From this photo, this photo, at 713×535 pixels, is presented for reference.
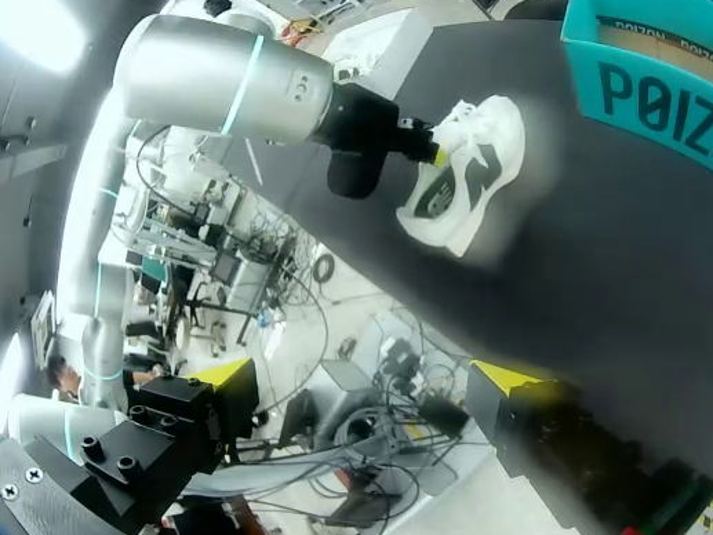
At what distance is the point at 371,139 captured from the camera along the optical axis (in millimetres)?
271

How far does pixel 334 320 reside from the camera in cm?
171.9

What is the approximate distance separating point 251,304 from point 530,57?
2328 mm

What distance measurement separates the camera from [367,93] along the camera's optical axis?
25.1 centimetres

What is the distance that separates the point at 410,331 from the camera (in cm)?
124.0

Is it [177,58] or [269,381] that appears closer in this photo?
[177,58]

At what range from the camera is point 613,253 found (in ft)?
0.88

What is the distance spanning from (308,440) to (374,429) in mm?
313

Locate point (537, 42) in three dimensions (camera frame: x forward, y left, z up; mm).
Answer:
(377, -371, 466)

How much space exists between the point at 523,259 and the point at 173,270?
2.48m

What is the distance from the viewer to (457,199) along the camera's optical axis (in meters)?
0.37

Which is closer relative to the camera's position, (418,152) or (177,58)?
(177,58)

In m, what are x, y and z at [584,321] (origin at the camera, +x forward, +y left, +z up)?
(0.282, -0.287, -0.072)

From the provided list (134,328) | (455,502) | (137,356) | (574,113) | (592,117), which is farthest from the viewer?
(134,328)

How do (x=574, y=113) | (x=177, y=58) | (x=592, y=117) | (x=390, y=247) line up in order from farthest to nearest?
(x=390, y=247) → (x=574, y=113) → (x=592, y=117) → (x=177, y=58)

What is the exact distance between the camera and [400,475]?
2.670 ft

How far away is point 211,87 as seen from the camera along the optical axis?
168mm

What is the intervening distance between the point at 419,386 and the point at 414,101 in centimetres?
101.5

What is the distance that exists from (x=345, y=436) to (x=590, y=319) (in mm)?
1085

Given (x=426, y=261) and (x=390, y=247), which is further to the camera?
(x=390, y=247)

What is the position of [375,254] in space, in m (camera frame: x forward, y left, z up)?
(0.558, -0.037, 0.025)

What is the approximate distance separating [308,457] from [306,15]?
226.76 inches

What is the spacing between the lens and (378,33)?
2.187 feet
